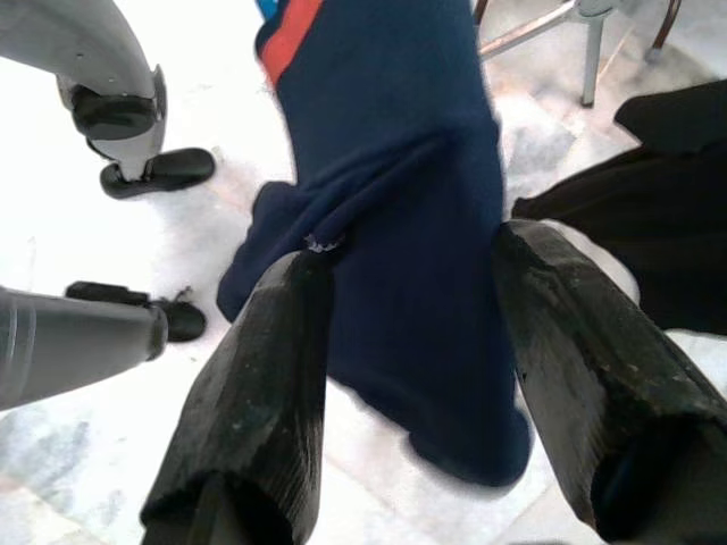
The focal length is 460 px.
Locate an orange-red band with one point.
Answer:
(291, 39)

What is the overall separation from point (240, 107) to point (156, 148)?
12.57 inches

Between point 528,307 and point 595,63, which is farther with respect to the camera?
point 595,63

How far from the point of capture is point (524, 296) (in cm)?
7.7

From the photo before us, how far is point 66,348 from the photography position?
0.333 m

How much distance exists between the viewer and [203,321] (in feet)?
2.497

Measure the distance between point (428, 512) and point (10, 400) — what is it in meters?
0.696

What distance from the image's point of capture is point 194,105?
0.827 metres

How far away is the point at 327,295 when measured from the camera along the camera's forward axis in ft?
0.285

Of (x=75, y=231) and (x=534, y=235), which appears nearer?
(x=534, y=235)

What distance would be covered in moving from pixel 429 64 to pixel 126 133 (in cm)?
47.2

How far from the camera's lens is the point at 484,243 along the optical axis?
0.317 ft

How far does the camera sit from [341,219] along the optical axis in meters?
0.108

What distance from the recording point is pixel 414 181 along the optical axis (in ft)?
0.332

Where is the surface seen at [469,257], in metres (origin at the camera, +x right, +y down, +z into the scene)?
(0.022, -0.002, 0.098)

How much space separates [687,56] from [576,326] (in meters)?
1.339

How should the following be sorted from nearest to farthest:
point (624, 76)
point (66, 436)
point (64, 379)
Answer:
1. point (64, 379)
2. point (66, 436)
3. point (624, 76)

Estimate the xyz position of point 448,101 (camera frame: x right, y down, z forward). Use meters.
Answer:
(0.017, -0.035, 0.095)
